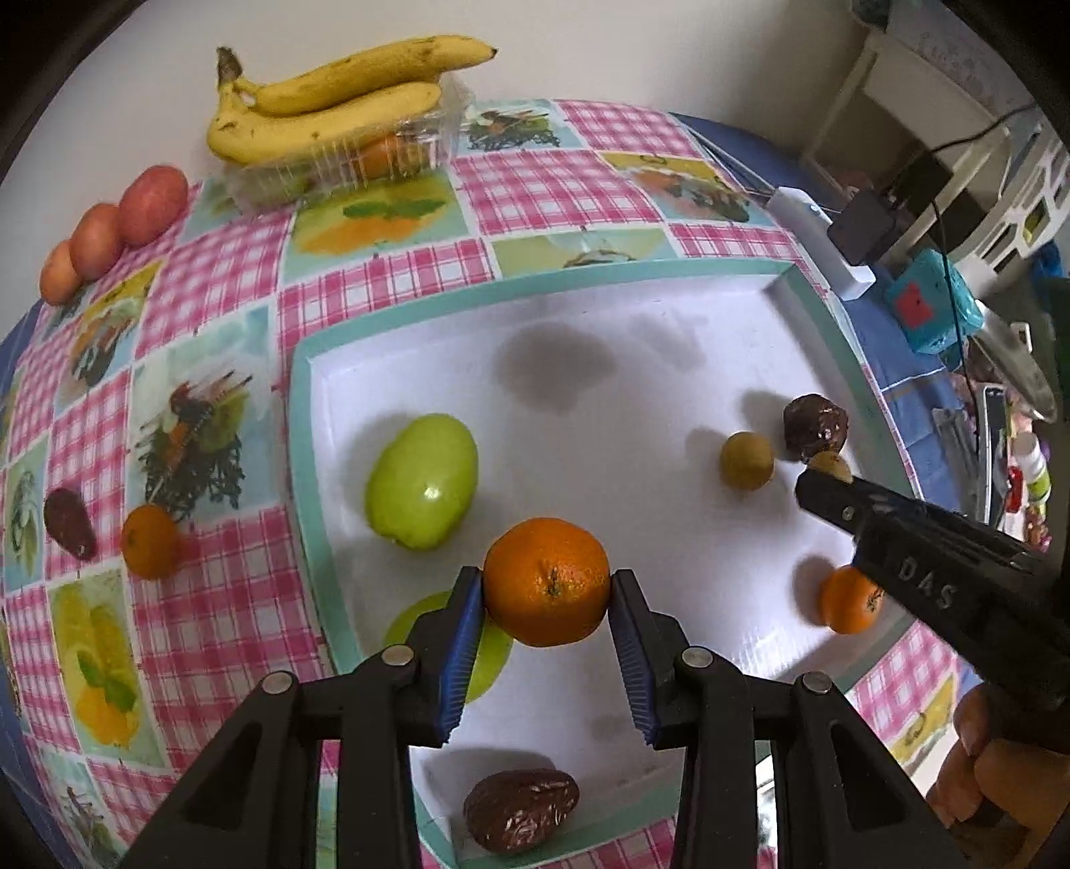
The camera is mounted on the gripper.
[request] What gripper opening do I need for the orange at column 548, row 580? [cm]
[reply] Approximately 3.4 cm.
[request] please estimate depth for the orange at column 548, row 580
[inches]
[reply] Approximately 3.9 in.
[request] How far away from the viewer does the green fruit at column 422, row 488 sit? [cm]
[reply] Approximately 13.0 cm.
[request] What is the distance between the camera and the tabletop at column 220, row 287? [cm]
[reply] Approximately 18.1 cm.
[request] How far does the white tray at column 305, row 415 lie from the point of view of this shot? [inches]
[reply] Approximately 5.9 in.
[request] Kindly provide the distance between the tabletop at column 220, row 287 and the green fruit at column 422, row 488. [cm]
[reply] Approximately 21.1 cm.
